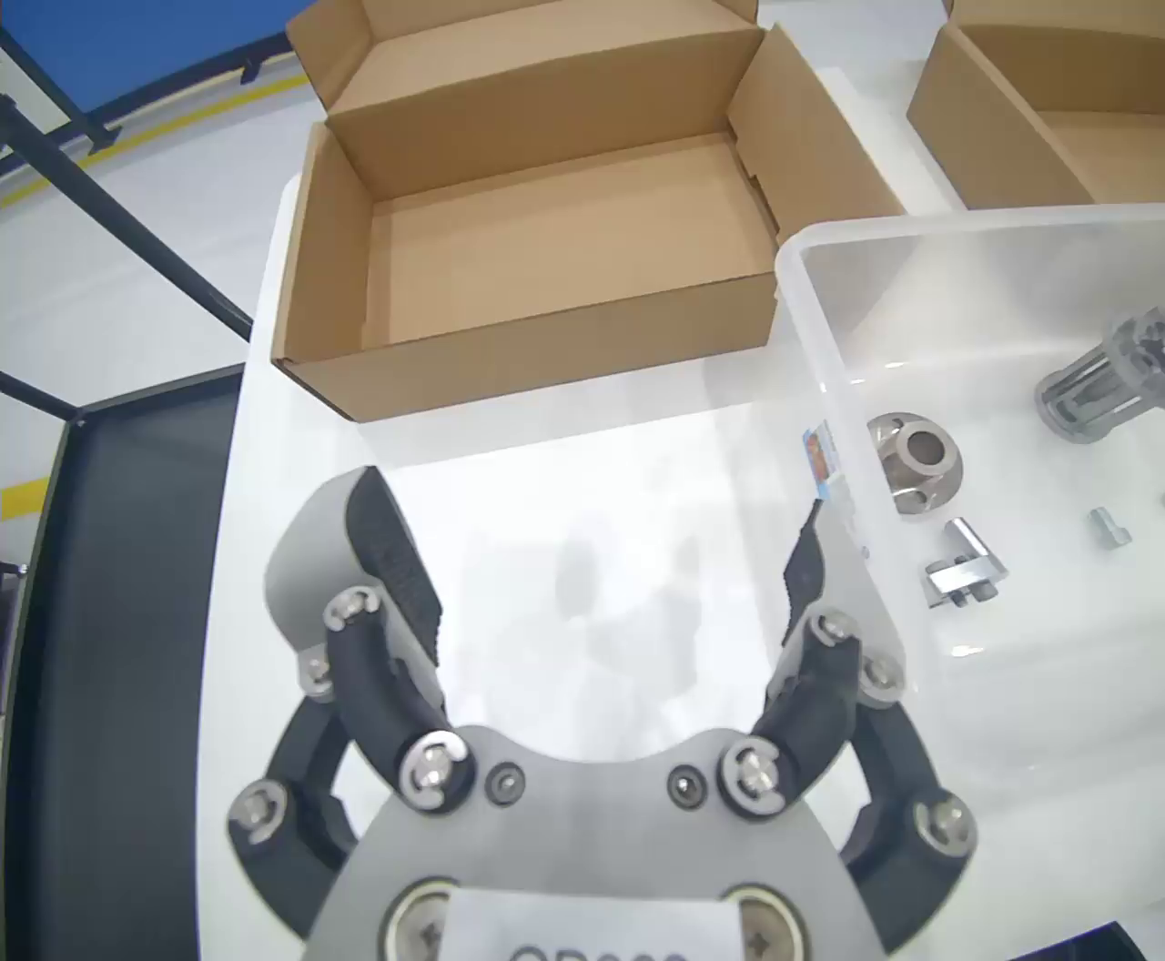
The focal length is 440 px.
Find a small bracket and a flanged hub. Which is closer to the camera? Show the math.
Small bracket: at (965, 572), depth ≈ 19.1 cm
Flanged hub: at (914, 455), depth ≈ 21.6 cm
Depths: 19.1 < 21.6
Closer to the camera: small bracket
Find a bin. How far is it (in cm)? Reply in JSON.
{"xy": [910, 228], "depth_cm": 17.1}
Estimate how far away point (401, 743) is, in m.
0.07
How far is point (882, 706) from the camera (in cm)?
7.7
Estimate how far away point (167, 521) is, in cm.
49.3
